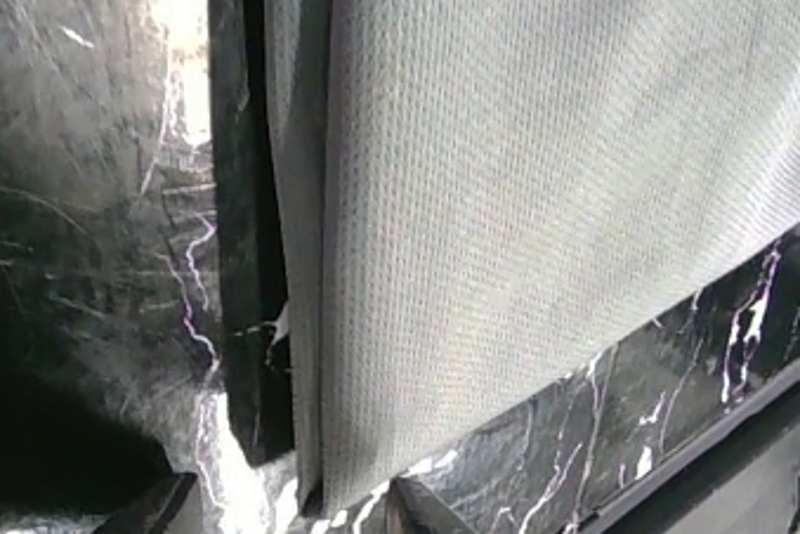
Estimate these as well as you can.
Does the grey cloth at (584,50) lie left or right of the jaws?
Going by the photo, right.

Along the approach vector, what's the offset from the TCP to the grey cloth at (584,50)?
42 mm more.

